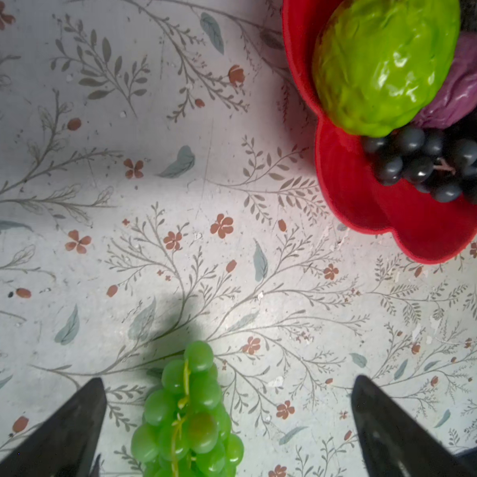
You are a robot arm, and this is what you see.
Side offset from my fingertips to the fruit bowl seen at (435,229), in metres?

0.162 metres right

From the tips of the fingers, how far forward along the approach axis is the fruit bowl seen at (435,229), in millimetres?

124 millimetres

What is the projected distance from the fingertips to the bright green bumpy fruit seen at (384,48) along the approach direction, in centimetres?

10.0 centimetres

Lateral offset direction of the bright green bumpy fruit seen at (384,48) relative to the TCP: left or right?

right

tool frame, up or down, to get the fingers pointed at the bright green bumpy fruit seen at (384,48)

up

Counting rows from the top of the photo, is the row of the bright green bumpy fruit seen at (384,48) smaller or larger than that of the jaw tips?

smaller

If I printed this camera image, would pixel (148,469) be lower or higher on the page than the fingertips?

lower

